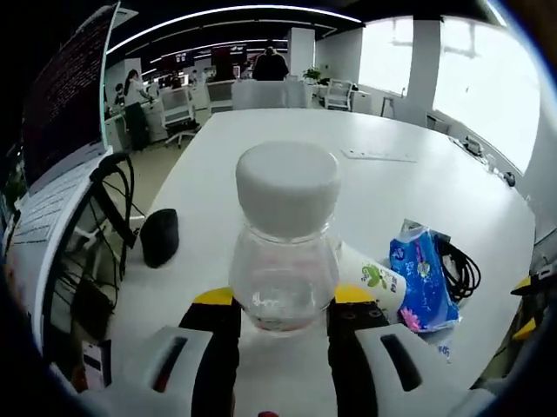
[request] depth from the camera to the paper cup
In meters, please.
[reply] I'd estimate 0.141 m.
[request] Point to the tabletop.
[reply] [409, 187]
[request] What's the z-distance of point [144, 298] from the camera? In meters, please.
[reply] 0.161 m or so.
